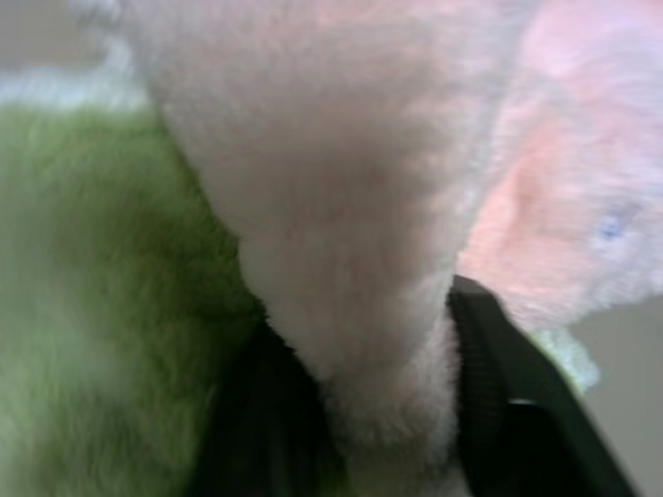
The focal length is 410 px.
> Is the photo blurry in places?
Yes, parts of the photo are blurry.
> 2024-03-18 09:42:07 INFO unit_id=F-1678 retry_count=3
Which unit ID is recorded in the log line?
F-1678
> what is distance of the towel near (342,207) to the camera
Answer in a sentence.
Looking through the camera, the towel near (342,207) is about 5.8 centimeters away.
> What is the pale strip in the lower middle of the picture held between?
Two black gripper fingers
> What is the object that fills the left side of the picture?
It is a fuzzy green cloth.
